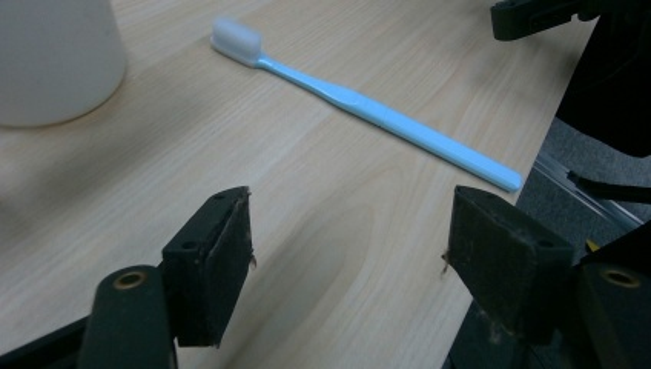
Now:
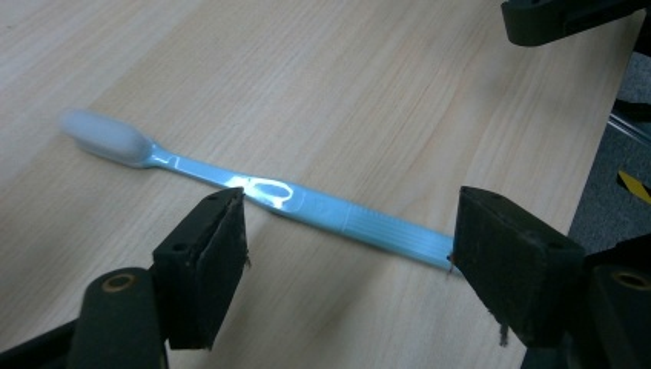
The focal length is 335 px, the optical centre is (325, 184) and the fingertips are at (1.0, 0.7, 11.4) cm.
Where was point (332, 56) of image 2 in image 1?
[376, 33]
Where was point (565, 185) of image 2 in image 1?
[525, 145]
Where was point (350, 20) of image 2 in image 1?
[389, 17]
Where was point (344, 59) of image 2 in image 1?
[384, 37]
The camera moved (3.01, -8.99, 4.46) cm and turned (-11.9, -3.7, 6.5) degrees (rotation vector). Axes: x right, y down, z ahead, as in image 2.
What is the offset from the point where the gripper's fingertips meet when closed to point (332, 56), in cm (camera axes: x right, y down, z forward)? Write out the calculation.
In image 1: (376, 33)
Lens distortion: small
Without the rotation = (376, 33) rotated by (11.9, 3.7, -6.5) degrees = (382, -70)
Shift in y = -70 - 56 = -126 px
Pixels from centre = -70 - 184 = -254 px
Depth = (focal length * move down - pixels from centre * move ahead) / shift = (335 * (-8.99) - (-254) * 4.46) / (-126) = (-3011.65 - (-1132.84)) / (-126) = -1878.81 / (-126) = 14.9 cm
Right of the camera = (x - centre x) * depth / focal length = (332 - 325) * 14.9 / 335 = 0.3 cm
Down from the camera = (y - centre y) * depth / focal length = (56 - 184) * 14.9 / 335 = -5.7 cm
From the fingertips = (right, down, depth) - fingertips = (0.3, -5.7, 14.9) - (1.0, 0.7, 11.4) = (-0.7, -6.4, 3.5) cm
Would the fingertips close on that exact spot? no
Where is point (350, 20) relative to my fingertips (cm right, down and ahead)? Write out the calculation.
In image 1: (389, 17)
Lens distortion: small
Without the rotation = (389, 17) rotated by (11.9, 3.7, -6.5) degrees = (396, -94)
Shift in y = -94 - 20 = -114 px
Pixels from centre = -94 - 184 = -278 px
Depth = (focal length * move down - pixels from centre * move ahead) / shift = (335 * (-8.99) - (-278) * 4.46) / (-114) = (-3011.65 - (-1239.88)) / (-114) = -1771.77 / (-114) = 15.5 cm
Right of the camera = (x - centre x) * depth / focal length = (350 - 325) * 15.5 / 335 = 1.2 cm
Down from the camera = (y - centre y) * depth / focal length = (20 - 184) * 15.5 / 335 = -7.6 cm
From the fingertips = (right, down, depth) - fingertips = (1.2, -7.6, 15.5) - (1.0, 0.7, 11.4) = (0.2, -8.3, 4.1) cm
Would the fingertips close on that exact spot? no
